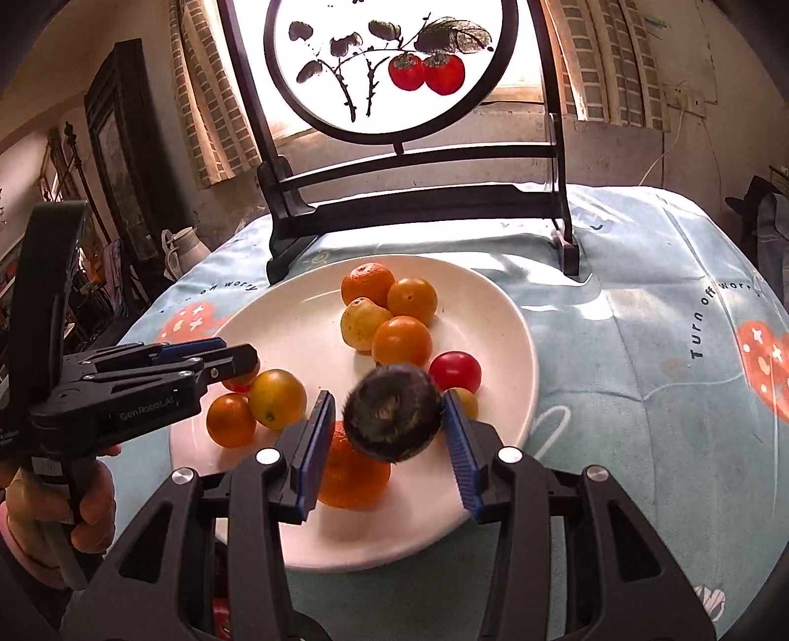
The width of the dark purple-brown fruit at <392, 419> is 4 centimetres.
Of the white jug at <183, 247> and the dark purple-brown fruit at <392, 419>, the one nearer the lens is the dark purple-brown fruit.
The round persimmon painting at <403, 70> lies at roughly 23 centimetres from the camera.
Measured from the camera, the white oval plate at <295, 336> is 26 centimetres away.
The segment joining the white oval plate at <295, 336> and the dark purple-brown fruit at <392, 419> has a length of 18 centimetres.
